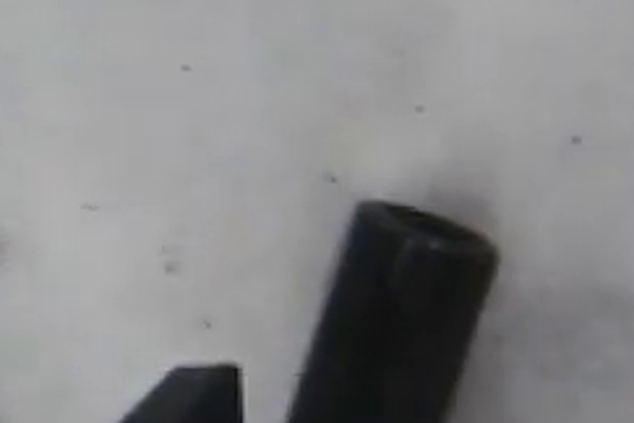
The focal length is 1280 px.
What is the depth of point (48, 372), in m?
0.17
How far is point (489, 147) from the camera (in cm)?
15.4
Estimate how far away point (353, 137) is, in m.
0.16
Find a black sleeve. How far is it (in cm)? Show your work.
Pixel: (384, 364)
Edges: (312, 342), (456, 390)
Span in pixels = sqrt((456 - 312)^2 + (390 - 342)^2) = 152 px
Actual span ≈ 1.7 cm
Depth = focal length * actual span / span in pixels = 1280 * 1.7 / 152 = 14.3 cm
